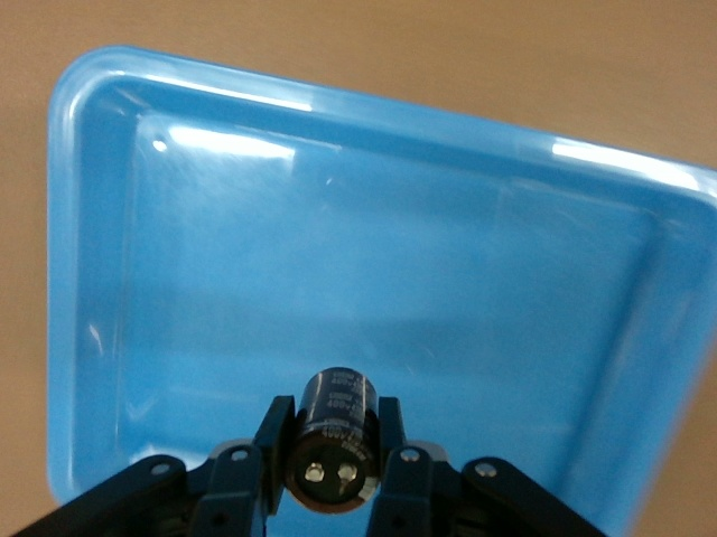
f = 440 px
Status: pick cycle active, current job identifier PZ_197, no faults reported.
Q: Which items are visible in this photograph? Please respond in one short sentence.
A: A black gripper holding a cylindrical capacitor, a blue plastic tray and a brown surface are visible.
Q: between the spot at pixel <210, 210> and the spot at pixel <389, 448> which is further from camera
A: spot at pixel <210, 210>
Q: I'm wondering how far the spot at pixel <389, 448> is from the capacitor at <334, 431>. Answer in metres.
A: 0.017
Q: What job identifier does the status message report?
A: PZ_197
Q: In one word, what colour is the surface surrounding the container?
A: Brown
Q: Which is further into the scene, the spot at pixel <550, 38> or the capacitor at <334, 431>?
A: spot at pixel <550, 38>
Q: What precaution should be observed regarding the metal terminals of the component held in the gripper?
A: Avoid touching or shorting them.
